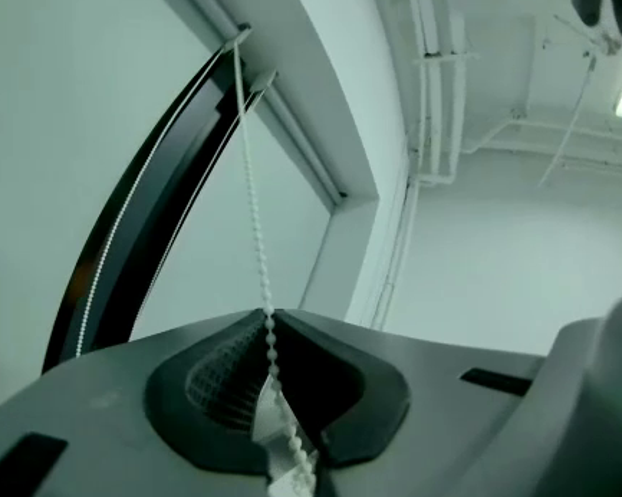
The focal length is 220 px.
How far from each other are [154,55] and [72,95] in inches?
6.99

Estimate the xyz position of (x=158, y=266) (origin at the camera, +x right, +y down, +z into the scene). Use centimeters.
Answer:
(-30.8, 4.9, 38.4)

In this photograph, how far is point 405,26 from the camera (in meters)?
0.932

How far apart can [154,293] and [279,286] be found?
1.544ft

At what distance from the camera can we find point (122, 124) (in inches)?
9.67

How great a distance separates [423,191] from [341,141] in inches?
73.78

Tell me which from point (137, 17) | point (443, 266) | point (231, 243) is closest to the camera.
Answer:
point (137, 17)

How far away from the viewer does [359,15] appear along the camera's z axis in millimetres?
559

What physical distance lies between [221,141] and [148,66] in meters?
0.237

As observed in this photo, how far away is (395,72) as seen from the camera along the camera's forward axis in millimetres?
1271

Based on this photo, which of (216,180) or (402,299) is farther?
(402,299)

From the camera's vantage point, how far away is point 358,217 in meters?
1.029

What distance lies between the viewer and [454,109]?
1.345 meters

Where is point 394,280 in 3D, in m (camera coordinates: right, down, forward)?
(0.723, 0.290, 1.923)

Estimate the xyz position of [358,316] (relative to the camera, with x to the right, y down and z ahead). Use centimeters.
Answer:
(23.9, 34.1, 111.0)

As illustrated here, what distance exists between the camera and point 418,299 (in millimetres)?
1940

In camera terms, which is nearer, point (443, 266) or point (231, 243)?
point (231, 243)

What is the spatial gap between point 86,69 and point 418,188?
8.323 feet

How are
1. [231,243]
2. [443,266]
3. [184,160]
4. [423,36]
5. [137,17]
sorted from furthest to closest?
[443,266], [423,36], [231,243], [184,160], [137,17]

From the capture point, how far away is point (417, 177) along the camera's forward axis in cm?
212.9

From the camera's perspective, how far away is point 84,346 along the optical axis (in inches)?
11.70

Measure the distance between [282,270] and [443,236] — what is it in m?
1.855

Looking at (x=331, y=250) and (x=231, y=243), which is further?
(x=331, y=250)
